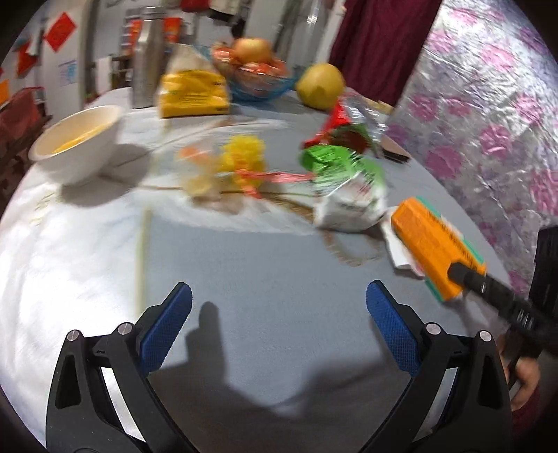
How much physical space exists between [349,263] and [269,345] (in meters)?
0.098

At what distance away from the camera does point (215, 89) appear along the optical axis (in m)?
0.306

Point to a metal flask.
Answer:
(146, 59)

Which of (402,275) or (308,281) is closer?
(308,281)

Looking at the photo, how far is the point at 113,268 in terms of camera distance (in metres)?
0.118

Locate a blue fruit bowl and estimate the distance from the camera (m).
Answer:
[258,76], 0.349 m

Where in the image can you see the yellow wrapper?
(244, 153)

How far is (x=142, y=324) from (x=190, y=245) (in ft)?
0.290

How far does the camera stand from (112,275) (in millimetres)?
114

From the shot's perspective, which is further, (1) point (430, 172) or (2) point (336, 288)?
(1) point (430, 172)

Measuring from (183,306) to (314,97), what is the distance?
52.6cm

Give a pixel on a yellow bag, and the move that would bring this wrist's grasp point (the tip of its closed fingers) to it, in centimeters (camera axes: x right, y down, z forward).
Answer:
(191, 92), offset (-14.8, -25.6, 16.2)

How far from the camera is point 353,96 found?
0.663 ft

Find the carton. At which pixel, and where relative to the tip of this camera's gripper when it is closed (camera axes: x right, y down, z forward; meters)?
(348, 195), offset (0.060, -0.059, 0.047)

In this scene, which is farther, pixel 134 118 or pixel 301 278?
pixel 134 118

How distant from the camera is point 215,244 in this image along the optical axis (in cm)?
15.7

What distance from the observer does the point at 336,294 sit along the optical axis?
0.152 meters

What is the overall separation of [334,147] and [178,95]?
0.269m

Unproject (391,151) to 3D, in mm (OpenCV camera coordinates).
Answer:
(222, -142, 371)

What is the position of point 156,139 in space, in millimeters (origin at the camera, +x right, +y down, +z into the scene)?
(-163, -110, 236)

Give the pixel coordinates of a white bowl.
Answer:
(76,142)

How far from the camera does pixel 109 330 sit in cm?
8.9

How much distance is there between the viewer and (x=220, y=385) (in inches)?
3.59
